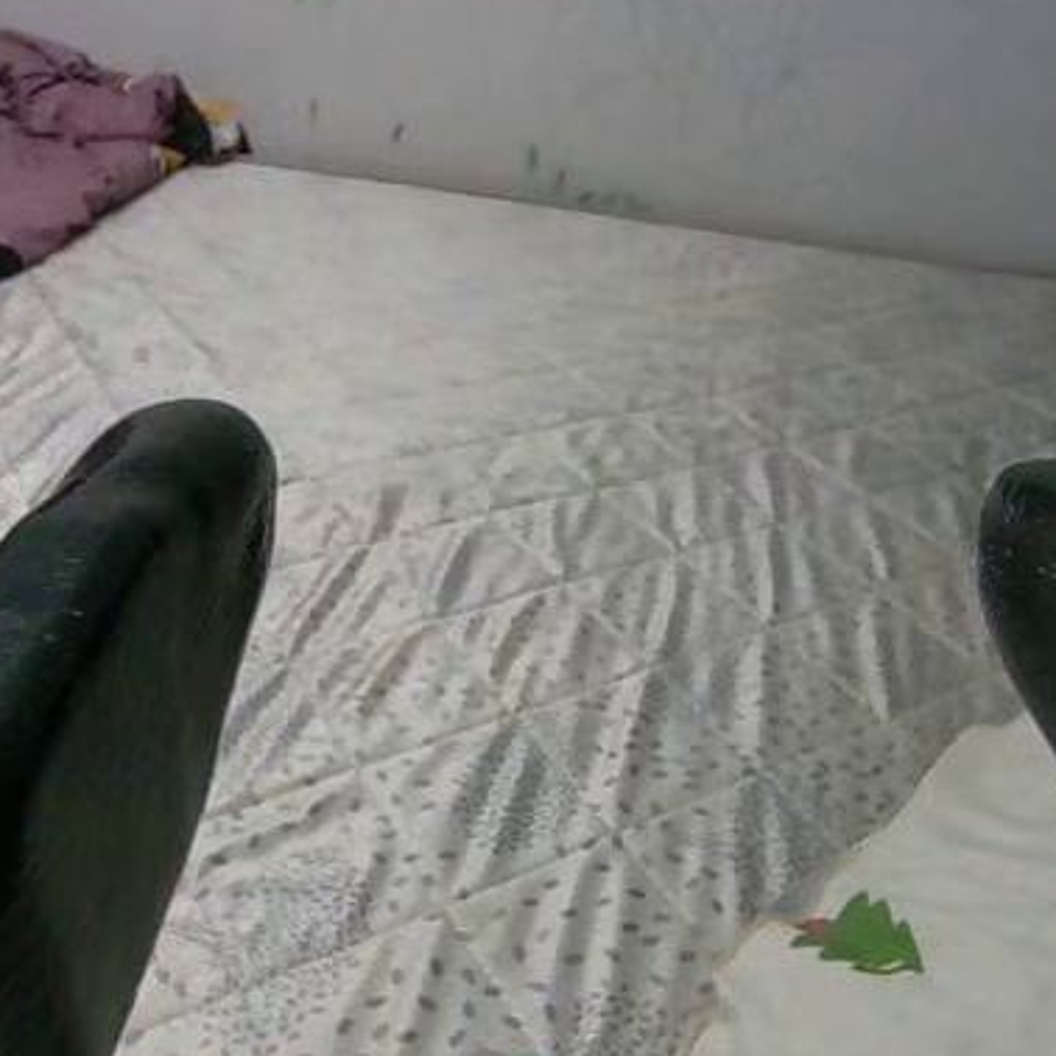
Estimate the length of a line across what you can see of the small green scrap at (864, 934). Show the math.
Physical size: about 2.7 cm
Edge pixels: (854, 967), (876, 900)
Size in pixels = sqrt((876 - 854)^2 + (967 - 900)^2) = 71 px
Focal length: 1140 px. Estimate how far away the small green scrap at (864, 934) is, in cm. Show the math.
Depth = focal length * physical size / size in pixels = 1140 * 2.7 / 71 = 43.4 cm
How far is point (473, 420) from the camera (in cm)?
96.8
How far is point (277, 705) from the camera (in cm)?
64.8
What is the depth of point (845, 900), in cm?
43.8
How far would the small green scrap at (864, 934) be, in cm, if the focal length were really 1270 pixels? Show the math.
Depth = focal length * physical size / size in pixels = 1270 * 2.7 / 71 = 48.3 cm
